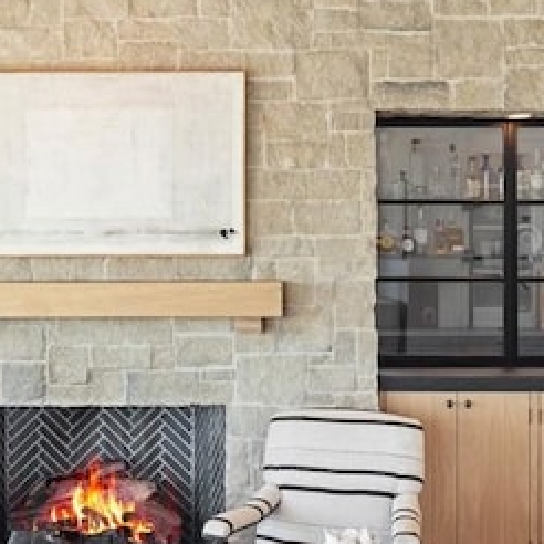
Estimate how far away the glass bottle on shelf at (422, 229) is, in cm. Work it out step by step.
Opposite edges: (422, 205), (419, 252)
Actual size ≈ 20.3 cm
Size in pixels = √((422 - 419)² + (252 - 205)²) = 47 px
Focal length ≈ 1210 px
Depth = focal length × actual size / size in pixels = 1210 × 20.3 / 47 = 522.6 cm
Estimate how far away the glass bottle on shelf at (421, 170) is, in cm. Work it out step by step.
Opposite edges: (419, 132), (419, 199)
Actual size ≈ 28.4 cm
Size in pixels = 199 - 132 = 67 px
Depth = focal length × actual size / size in pixels = 1210 × 28.4 / 67 = 512.9 cm
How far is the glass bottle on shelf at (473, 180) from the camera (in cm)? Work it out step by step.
Opposite edges: (474, 156), (474, 199)
Actual size ≈ 18.1 cm
Size in pixels = 199 - 156 = 43 px
Depth = focal length × actual size / size in pixels = 1210 × 18.1 / 43 = 509.3 cm
